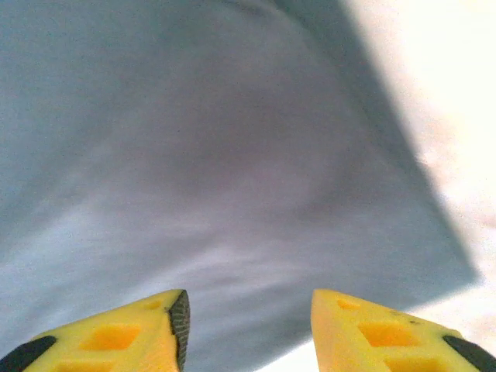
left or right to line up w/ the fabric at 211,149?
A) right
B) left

B

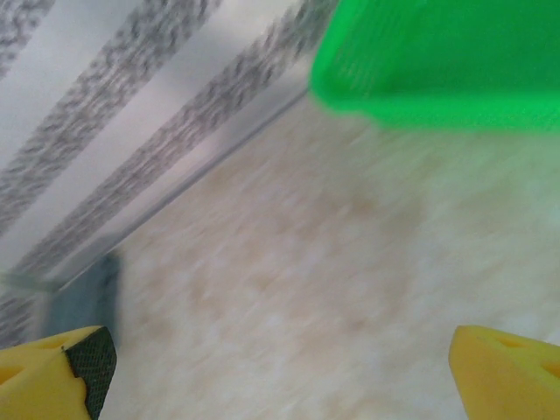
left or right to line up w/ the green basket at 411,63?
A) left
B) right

B

